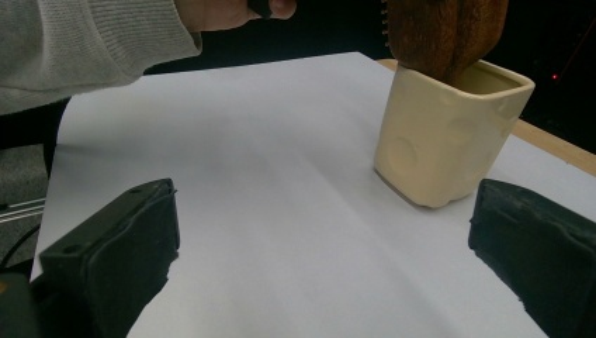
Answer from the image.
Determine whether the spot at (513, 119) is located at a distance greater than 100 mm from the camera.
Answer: yes
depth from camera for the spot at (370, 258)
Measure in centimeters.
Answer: 22.8 cm
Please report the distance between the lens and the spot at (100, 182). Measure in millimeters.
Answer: 277 mm
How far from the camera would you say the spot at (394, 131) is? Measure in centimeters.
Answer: 26.1 cm
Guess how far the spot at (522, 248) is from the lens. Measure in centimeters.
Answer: 7.2 cm
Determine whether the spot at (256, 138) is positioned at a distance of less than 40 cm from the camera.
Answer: yes
